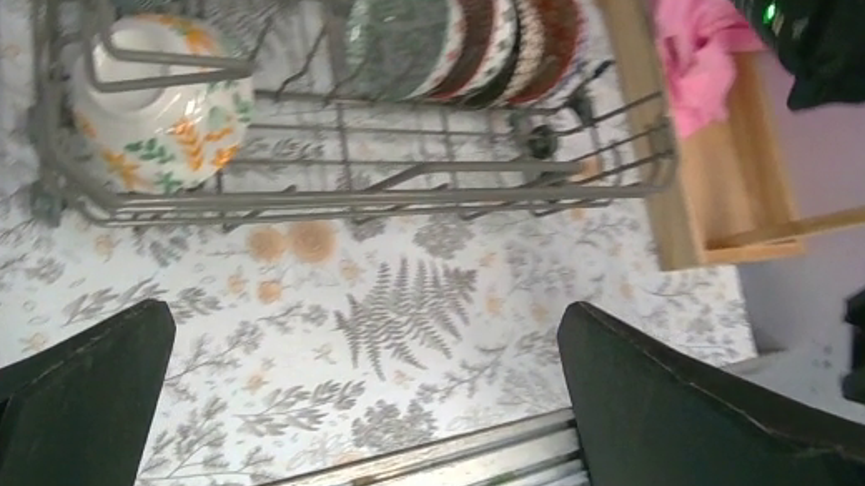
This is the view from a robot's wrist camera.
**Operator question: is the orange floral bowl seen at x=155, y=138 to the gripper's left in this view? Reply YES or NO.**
YES

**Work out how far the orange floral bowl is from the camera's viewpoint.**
about 38.0 cm

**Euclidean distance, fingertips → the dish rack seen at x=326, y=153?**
about 42.5 cm

